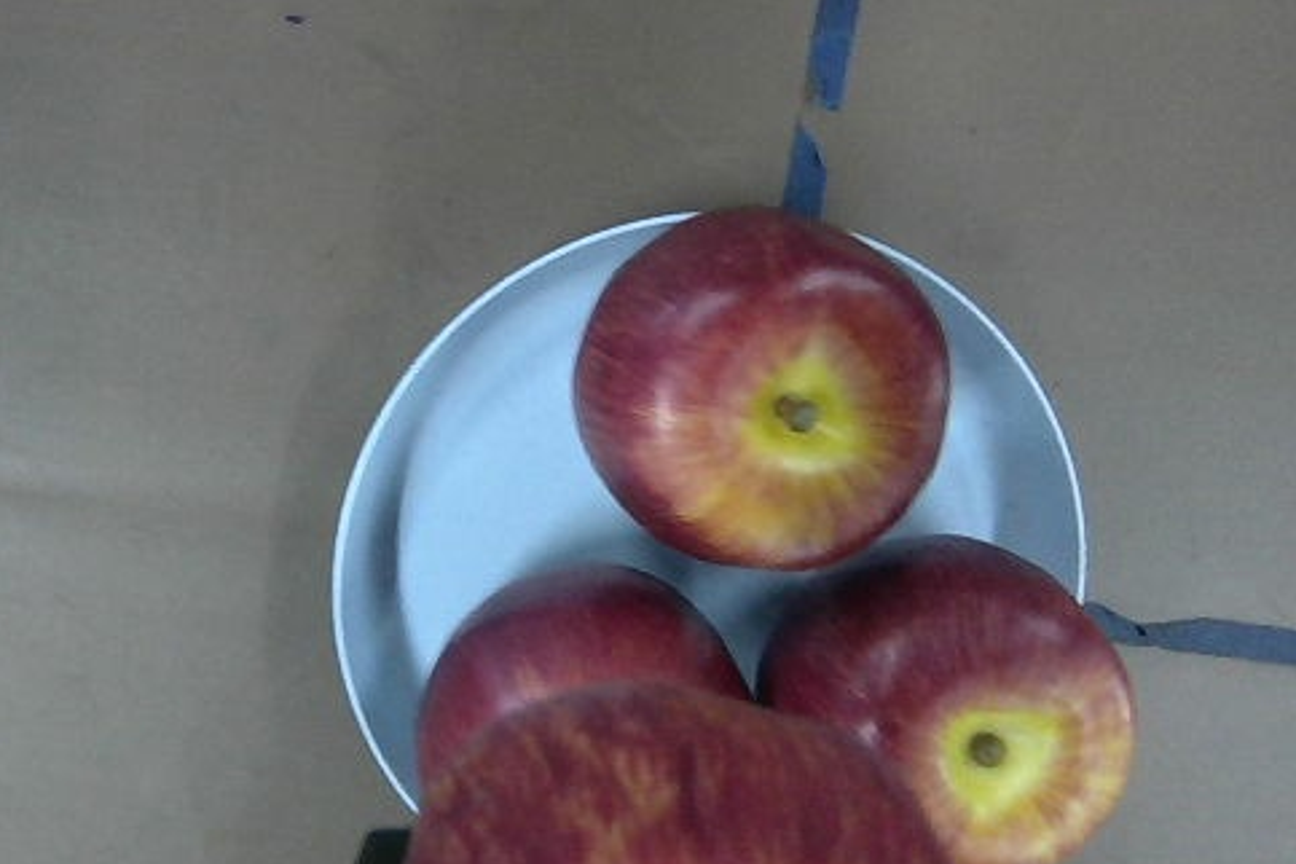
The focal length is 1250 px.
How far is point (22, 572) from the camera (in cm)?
31.2
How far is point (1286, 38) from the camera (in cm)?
30.2
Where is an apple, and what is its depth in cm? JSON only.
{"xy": [760, 368], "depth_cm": 23.7}
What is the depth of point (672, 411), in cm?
24.0
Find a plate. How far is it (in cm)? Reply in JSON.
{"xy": [476, 489], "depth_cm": 30.7}
